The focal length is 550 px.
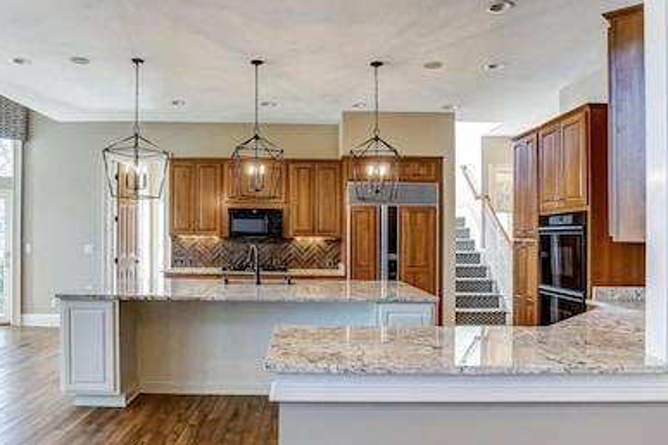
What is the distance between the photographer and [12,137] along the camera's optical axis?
7.75m

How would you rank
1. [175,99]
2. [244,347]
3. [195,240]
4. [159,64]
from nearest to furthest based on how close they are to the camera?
[244,347] < [159,64] < [175,99] < [195,240]

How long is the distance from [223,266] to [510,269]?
13.6 feet

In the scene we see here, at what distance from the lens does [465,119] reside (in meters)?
7.65

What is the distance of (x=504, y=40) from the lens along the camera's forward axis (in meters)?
4.69

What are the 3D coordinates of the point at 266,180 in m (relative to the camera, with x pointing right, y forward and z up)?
(-0.94, 7.61, 0.57)

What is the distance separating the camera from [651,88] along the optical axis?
2096 mm

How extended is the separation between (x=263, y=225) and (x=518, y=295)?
3.65 metres

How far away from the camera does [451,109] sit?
706 centimetres

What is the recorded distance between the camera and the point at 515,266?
5080mm

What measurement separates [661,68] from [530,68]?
3.54m

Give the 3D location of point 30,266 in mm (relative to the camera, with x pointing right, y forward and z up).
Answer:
(-4500, 7861, -660)

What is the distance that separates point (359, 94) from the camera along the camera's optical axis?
632 centimetres

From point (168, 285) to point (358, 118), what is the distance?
3.59 m

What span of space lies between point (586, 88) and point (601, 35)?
39.0 inches

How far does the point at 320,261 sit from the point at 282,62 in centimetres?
334

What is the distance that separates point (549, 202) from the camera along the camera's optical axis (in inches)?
171

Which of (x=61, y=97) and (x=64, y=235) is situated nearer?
(x=61, y=97)

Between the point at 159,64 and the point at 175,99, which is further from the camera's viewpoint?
the point at 175,99

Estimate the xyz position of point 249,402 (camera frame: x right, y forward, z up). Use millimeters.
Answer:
(-665, 4148, -1418)

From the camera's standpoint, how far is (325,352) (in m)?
1.95

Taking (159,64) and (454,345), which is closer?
(454,345)

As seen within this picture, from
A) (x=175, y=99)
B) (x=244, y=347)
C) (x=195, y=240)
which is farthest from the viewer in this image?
(x=195, y=240)
